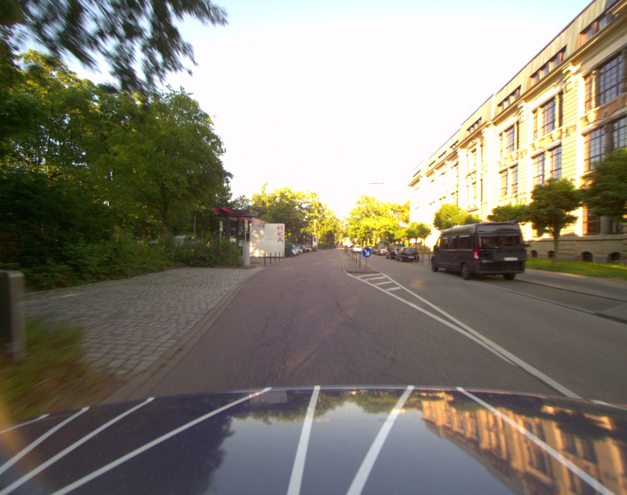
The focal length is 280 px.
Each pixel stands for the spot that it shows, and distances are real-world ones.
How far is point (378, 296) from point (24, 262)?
11.6 metres

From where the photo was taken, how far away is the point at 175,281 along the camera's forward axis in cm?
1283

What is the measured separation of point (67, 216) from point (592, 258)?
31159 millimetres

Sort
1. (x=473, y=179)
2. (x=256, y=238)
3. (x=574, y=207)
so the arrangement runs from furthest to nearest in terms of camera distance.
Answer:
(x=473, y=179) → (x=256, y=238) → (x=574, y=207)

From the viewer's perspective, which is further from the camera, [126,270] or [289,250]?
[289,250]

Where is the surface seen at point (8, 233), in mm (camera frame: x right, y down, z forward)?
(-9748, -444, 9028)

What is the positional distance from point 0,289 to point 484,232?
659 inches

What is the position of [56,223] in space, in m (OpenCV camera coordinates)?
(-9.42, -0.89, 10.30)

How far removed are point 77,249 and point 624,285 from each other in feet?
74.3

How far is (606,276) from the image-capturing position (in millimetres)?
13180

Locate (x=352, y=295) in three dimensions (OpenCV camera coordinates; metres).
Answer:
(1.34, 1.65, 9.50)

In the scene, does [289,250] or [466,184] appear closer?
[289,250]

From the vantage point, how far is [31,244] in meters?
9.48

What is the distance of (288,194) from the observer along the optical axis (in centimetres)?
4333

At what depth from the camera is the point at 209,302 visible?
8504mm

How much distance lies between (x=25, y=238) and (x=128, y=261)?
11.7 feet

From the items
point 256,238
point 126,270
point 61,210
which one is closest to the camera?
point 61,210

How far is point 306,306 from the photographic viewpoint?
7.50m

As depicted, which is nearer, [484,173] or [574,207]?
[574,207]

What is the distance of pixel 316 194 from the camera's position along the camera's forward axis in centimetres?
5921

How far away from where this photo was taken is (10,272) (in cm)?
1014

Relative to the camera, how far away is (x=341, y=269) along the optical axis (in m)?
18.8

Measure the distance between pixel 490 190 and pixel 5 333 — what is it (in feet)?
132
